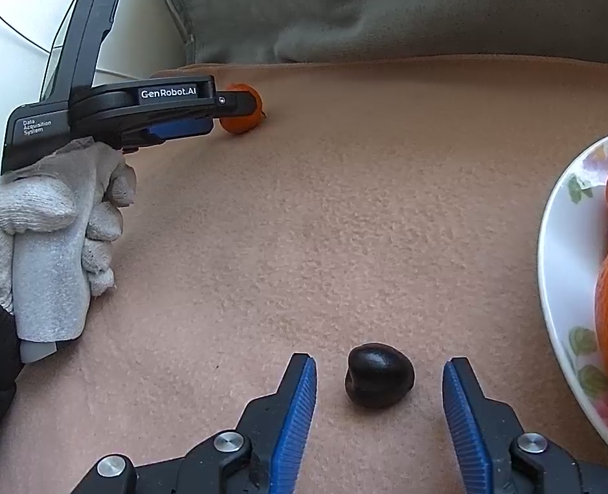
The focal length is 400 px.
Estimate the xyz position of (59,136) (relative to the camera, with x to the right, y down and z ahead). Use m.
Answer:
(-0.131, -0.058, 0.176)

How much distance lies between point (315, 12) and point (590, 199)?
27.5cm

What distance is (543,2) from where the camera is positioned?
179mm

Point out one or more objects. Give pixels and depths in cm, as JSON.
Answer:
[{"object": "dark cherry-like fruit", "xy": [379, 384], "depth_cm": 12.4}, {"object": "floral plate", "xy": [566, 219], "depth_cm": 12.2}]

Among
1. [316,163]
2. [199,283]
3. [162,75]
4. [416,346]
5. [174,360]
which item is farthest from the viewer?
[162,75]

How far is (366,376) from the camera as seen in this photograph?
12.5 cm

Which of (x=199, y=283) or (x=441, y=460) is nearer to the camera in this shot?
(x=441, y=460)

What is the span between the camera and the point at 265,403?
97mm

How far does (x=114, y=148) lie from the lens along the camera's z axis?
22.3 centimetres

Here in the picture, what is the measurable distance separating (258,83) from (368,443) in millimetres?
341

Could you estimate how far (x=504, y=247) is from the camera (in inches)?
6.10

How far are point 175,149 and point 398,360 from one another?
0.300 meters

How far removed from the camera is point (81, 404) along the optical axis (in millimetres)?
185

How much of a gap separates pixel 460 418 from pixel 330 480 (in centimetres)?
5.6

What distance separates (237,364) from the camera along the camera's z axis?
0.547 feet

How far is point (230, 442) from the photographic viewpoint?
0.080 m

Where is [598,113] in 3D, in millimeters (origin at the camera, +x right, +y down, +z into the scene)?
(172, -85, 182)

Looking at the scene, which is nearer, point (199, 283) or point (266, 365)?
point (266, 365)
